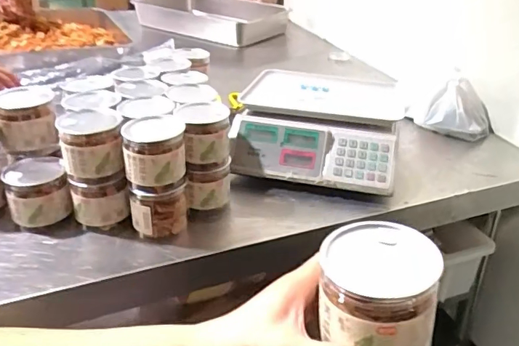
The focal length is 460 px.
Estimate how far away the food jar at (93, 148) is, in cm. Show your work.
Opposite edges: (89, 109), (89, 180)
Physical span: about 10.7 cm
Span in pixels = 180 - 109 = 71 px
Depth = focal length * physical span / span in pixels = 460 * 10.7 / 71 = 69.3 cm
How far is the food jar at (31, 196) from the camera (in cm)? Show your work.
Opposite edges: (28, 157), (45, 227)
Physical span: about 11.1 cm
Span in pixels = sqrt((45 - 28)^2 + (227 - 157)^2) = 72 px
Depth = focal length * physical span / span in pixels = 460 * 11.1 / 72 = 70.9 cm
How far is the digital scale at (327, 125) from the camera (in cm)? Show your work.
Opposite edges: (233, 119), (398, 143)
Physical span: about 35.6 cm
Span in pixels = sqrt((398 - 233)^2 + (143 - 119)^2) = 167 px
Depth = focal length * physical span / span in pixels = 460 * 35.6 / 167 = 98.1 cm
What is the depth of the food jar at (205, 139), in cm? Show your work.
Opposite edges: (202, 102), (202, 167)
Physical span: about 10.7 cm
Span in pixels = 167 - 102 = 65 px
Depth = focal length * physical span / span in pixels = 460 * 10.7 / 65 = 75.7 cm
